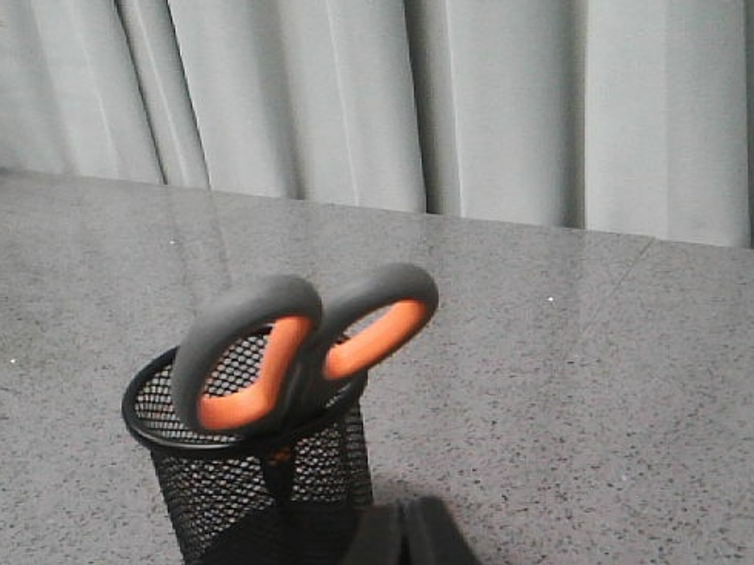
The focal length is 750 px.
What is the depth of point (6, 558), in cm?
34.2
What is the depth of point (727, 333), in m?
0.470
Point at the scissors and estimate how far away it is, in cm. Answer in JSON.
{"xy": [311, 362], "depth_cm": 21.6}
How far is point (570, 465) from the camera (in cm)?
36.8
